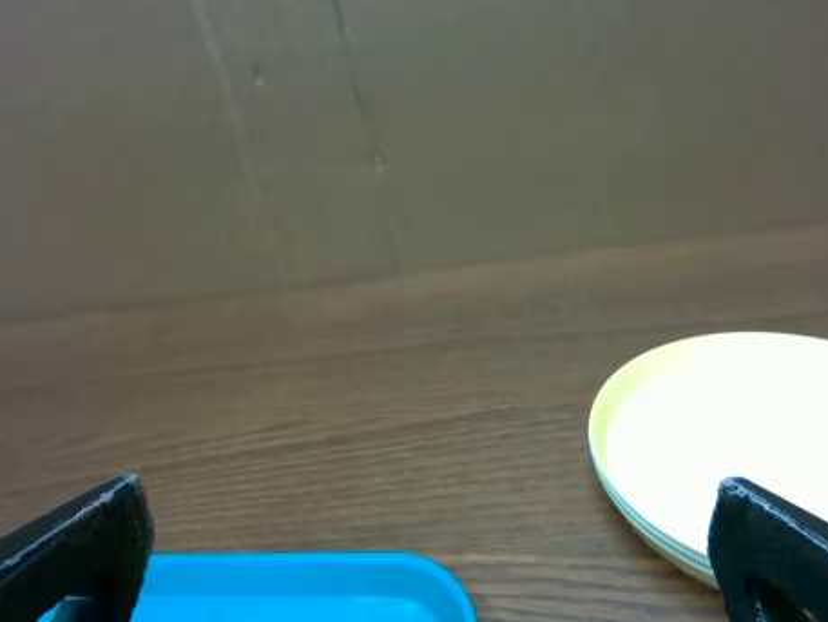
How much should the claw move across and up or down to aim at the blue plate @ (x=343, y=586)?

left 4.4 cm / down 18.8 cm

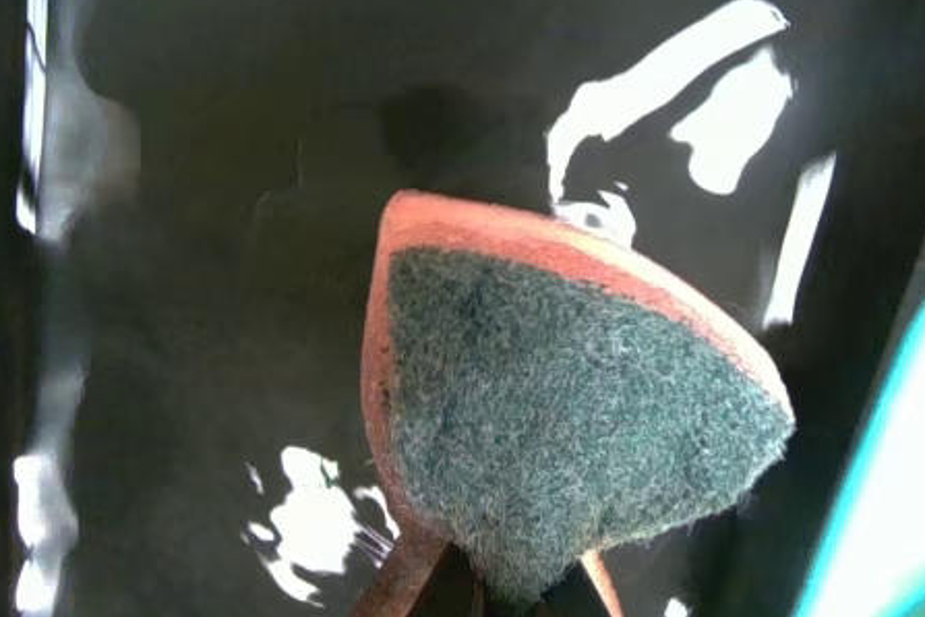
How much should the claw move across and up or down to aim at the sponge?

right 1.0 cm / up 2.7 cm

